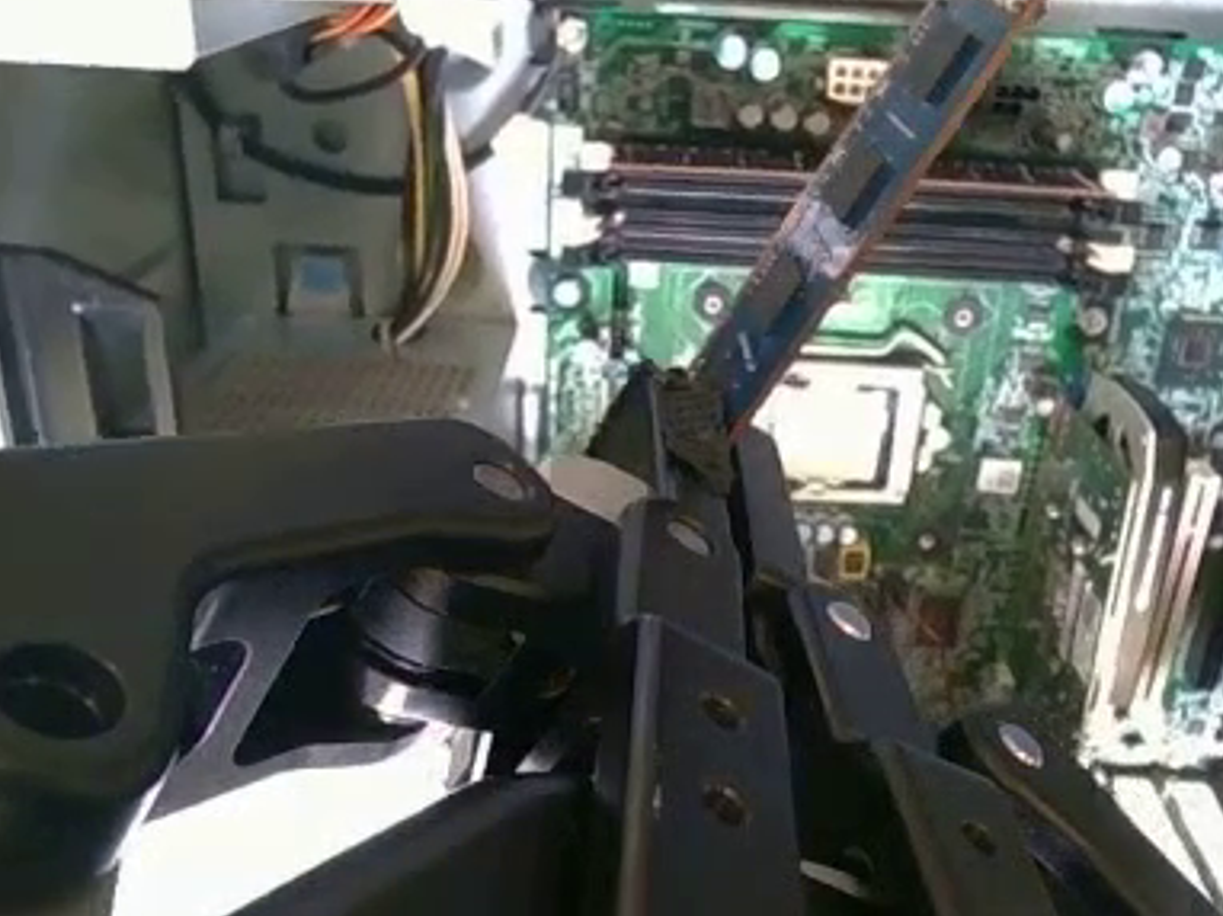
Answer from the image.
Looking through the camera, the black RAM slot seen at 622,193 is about 0.355 metres away.
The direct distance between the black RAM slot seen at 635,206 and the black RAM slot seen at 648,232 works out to 0.008 metres.
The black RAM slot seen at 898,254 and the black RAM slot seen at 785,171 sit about 0.047 metres from each other.
